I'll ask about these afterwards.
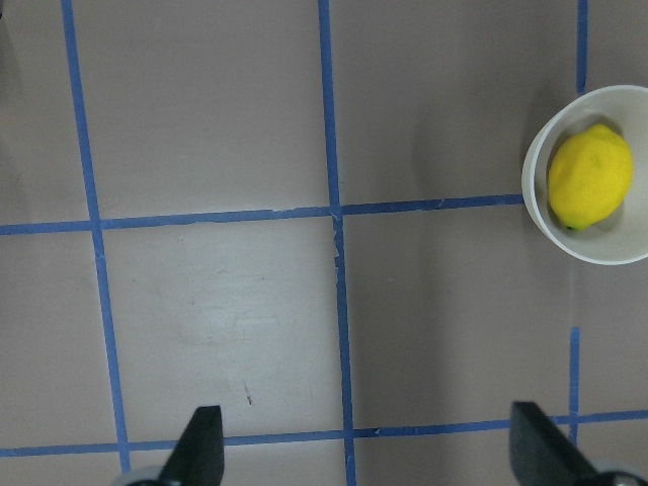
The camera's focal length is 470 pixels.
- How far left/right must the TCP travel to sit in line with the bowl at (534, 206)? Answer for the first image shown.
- Right 16.3 centimeters
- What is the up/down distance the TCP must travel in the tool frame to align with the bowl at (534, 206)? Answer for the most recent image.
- Up 6.2 centimeters
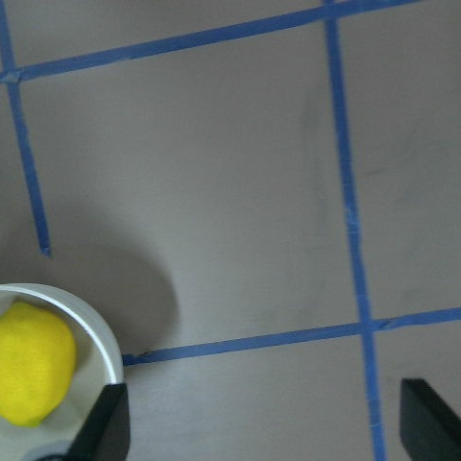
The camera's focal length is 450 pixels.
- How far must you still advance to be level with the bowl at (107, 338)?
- ~14.9 centimeters
